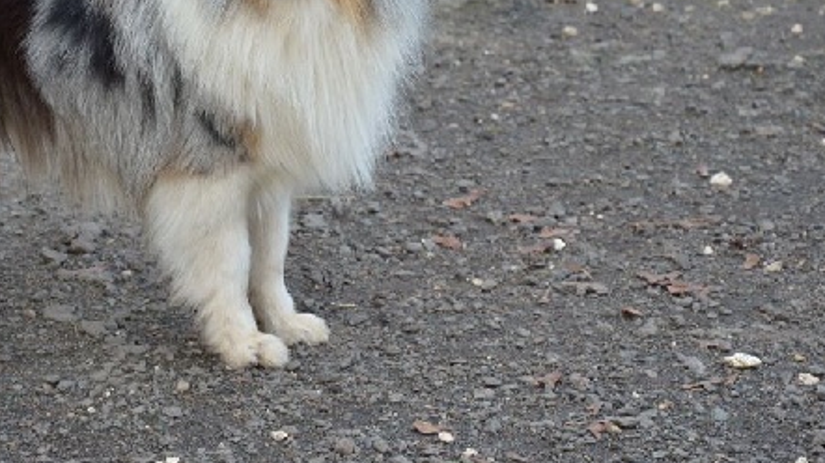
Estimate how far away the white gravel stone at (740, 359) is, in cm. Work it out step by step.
Edge pixels: (722, 359), (762, 362)
True span ≈ 10.7 cm
Span in the image = √((762 - 722)² + (362 - 359)²) = 40 px
Focal length ≈ 1770 px
Depth = focal length · true span / span in the image = 1770 · 10.7 / 40 = 473.5 cm
